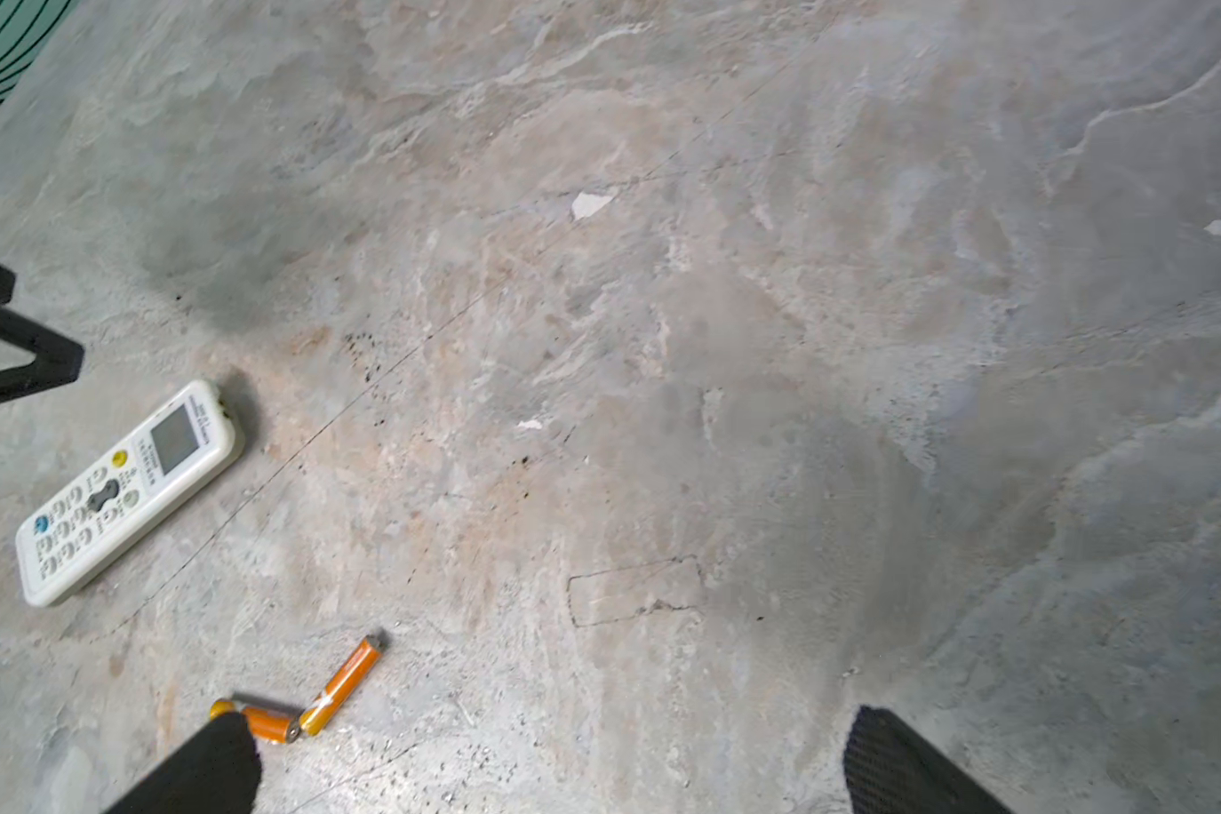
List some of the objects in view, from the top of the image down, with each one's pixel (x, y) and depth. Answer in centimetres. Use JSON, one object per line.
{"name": "white remote control", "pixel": [182, 445], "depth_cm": 30.4}
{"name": "orange battery", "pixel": [363, 659], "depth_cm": 25.4}

